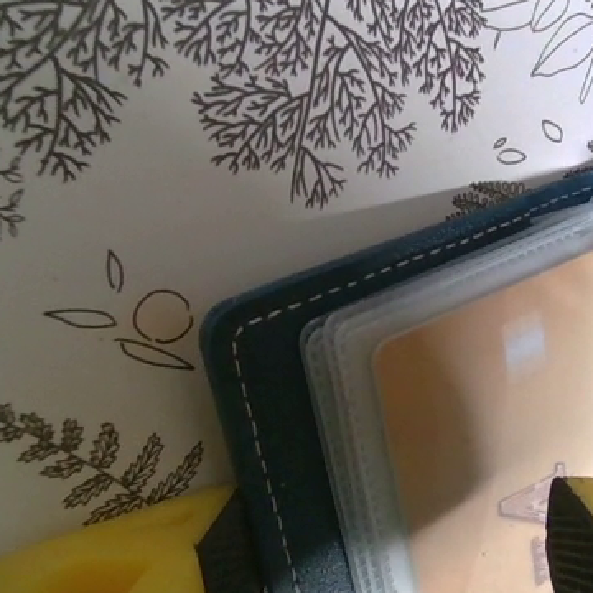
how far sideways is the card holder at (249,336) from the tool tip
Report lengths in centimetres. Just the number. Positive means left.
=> 2.0
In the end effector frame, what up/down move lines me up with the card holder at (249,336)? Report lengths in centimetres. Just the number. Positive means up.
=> 2.9
